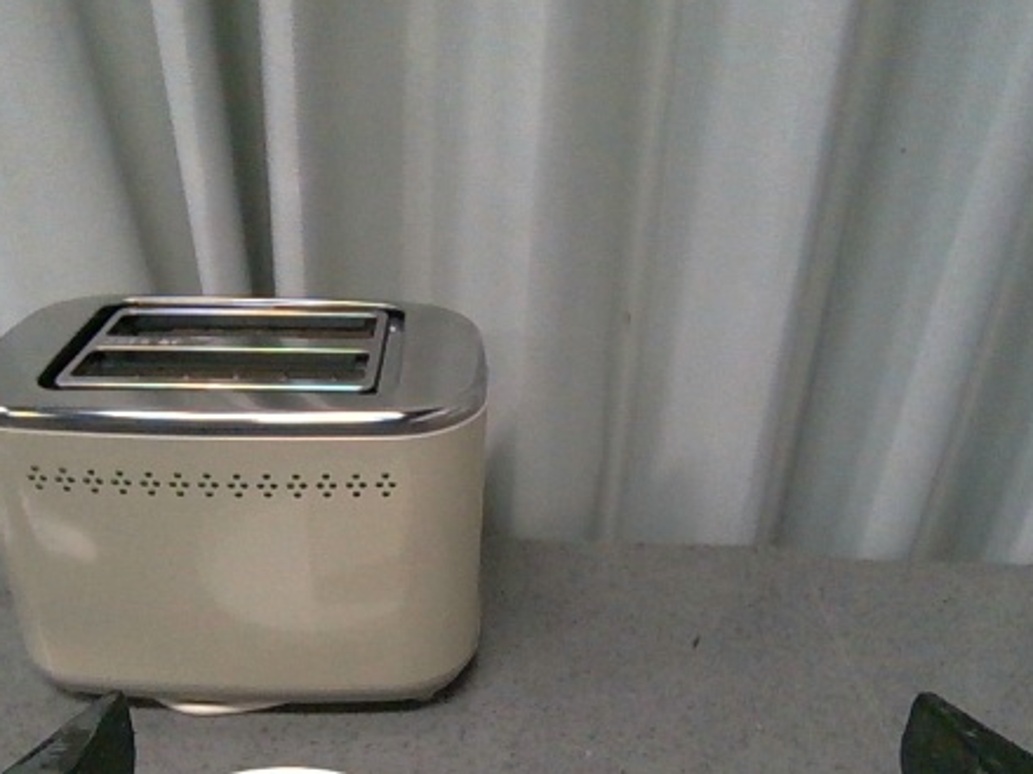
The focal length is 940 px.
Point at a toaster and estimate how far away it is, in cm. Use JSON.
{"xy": [236, 485], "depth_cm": 42.7}
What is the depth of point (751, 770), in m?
0.473
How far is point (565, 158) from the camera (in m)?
0.547
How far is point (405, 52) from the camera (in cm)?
55.6
